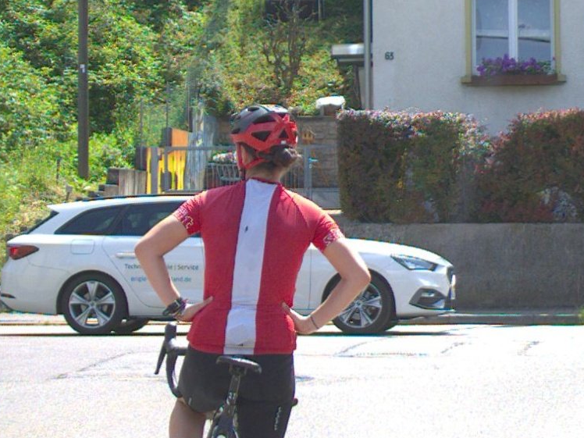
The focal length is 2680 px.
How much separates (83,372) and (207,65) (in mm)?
39244

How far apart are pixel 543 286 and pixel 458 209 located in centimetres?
146

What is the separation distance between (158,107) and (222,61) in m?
1.69

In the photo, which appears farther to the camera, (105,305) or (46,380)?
(105,305)

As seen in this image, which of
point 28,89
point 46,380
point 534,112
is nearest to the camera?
point 46,380

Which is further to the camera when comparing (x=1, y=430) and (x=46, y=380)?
(x=46, y=380)

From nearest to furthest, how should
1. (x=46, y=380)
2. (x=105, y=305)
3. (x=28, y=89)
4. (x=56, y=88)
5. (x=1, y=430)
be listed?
(x=1, y=430) → (x=46, y=380) → (x=105, y=305) → (x=28, y=89) → (x=56, y=88)

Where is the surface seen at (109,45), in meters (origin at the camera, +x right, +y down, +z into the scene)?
(-2.92, -2.77, 42.94)

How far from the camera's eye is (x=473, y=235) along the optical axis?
33.8 m

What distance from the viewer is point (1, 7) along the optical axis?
53549 millimetres

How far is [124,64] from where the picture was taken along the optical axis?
5145cm

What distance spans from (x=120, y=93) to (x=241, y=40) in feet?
22.3

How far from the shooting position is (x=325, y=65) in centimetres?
5758

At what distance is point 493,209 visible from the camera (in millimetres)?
33731

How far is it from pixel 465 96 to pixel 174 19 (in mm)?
19181

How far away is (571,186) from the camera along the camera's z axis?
33.5 metres

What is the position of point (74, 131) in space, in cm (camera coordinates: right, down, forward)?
(-399, -159, 4913)

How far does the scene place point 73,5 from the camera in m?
52.3

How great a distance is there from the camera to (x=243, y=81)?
54.4m

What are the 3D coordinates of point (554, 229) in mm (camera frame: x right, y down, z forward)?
(3305, 125, 33625)

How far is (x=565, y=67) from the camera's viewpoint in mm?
38650

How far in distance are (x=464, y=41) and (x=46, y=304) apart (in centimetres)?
1351
